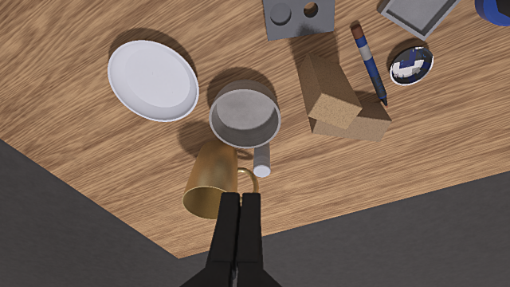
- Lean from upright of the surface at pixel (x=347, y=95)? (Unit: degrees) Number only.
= 0
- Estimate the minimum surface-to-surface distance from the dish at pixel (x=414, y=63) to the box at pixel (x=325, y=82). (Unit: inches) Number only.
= 2.6
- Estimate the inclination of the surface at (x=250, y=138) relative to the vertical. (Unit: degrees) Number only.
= 7
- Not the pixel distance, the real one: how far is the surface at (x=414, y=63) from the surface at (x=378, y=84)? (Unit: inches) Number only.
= 2.1
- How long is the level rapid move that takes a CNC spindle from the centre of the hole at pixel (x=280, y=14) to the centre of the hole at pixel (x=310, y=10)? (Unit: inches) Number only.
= 1.4
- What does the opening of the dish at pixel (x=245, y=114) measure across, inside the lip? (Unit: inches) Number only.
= 4.0
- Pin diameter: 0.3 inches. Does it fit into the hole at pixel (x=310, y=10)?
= Yes.
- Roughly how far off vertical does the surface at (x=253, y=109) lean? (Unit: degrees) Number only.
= 90
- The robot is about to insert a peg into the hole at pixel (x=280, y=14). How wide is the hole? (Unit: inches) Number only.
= 1.0
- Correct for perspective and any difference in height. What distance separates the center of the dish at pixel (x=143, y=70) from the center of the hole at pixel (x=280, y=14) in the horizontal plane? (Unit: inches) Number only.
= 8.0
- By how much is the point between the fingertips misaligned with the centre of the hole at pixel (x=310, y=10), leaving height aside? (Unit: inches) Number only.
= 2.6
